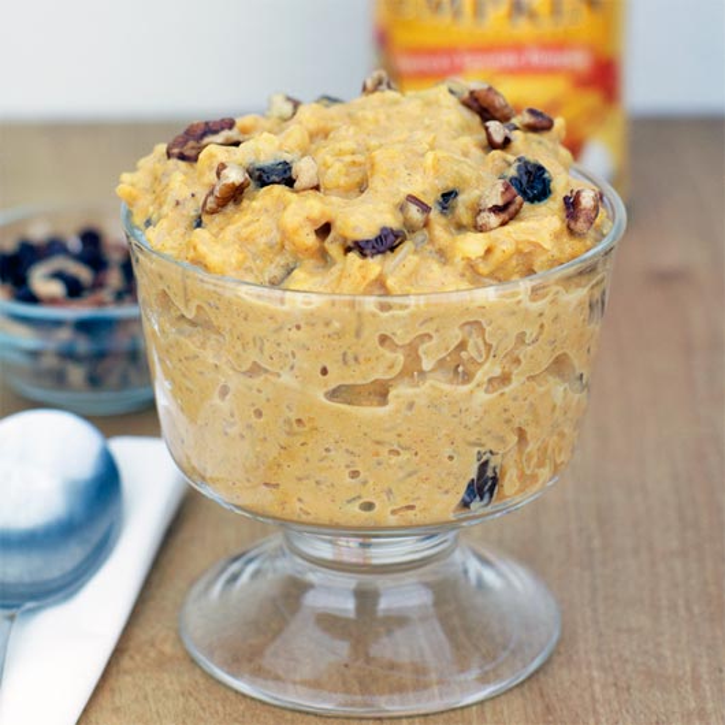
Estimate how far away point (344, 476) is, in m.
0.521
